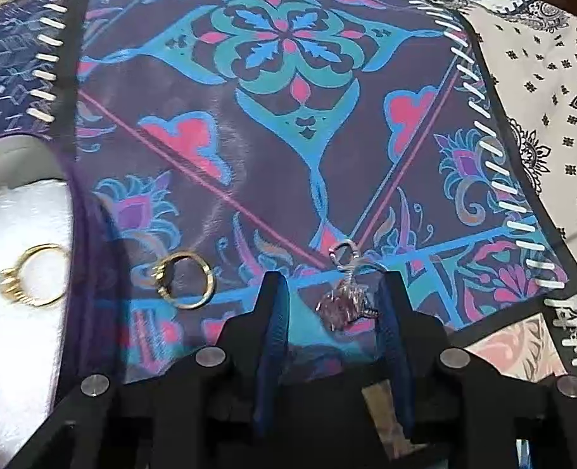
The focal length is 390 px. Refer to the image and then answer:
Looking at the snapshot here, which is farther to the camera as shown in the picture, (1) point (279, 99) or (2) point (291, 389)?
(1) point (279, 99)

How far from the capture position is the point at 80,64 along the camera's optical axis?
0.457ft

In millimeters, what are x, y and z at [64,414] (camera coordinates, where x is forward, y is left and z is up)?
(64, 46, -38)

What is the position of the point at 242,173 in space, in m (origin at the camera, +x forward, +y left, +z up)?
(0.136, 0.017, 0.021)

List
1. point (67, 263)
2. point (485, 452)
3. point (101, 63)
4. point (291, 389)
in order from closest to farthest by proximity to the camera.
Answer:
1. point (485, 452)
2. point (67, 263)
3. point (291, 389)
4. point (101, 63)

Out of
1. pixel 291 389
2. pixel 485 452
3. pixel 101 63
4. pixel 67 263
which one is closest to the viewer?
pixel 485 452

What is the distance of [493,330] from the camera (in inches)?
4.94

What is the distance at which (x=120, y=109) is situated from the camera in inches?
5.39

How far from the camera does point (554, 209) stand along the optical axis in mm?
153

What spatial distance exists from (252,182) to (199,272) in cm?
3.6

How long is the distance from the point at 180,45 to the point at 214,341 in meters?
0.114

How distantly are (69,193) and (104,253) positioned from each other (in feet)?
0.069

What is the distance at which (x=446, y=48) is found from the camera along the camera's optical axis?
163mm

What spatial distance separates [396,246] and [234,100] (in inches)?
3.26

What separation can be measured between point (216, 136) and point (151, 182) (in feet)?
0.095

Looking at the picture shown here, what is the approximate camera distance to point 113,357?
10.4 cm

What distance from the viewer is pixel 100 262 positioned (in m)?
0.101

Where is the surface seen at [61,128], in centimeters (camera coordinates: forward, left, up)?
(13.5, 9.4, 3.9)

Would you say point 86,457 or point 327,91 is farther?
point 327,91

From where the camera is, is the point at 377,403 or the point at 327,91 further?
the point at 327,91

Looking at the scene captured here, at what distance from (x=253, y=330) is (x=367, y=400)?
48 millimetres

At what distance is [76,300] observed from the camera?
86mm

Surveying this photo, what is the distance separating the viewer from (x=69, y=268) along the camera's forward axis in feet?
0.280
